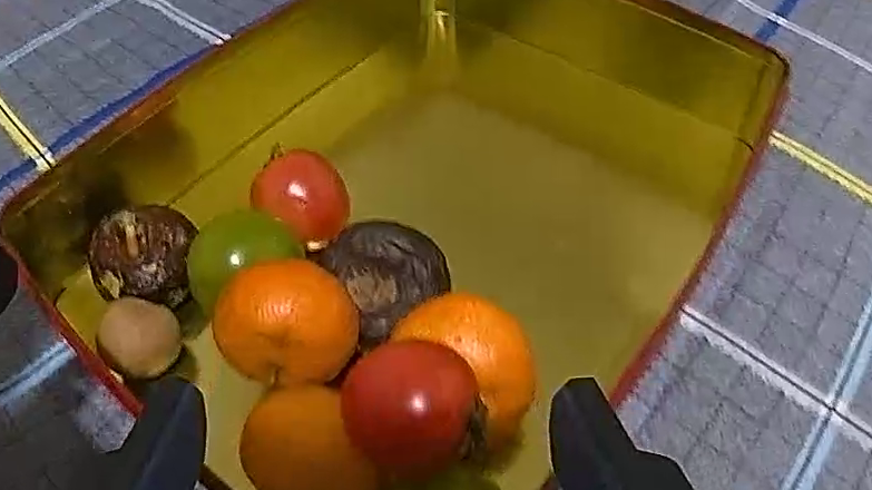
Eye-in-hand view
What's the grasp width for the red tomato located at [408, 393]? roughly 30 mm
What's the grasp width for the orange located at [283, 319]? roughly 38 mm
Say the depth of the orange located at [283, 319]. roughly 167 mm
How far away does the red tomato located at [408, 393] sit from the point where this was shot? roughly 141 mm
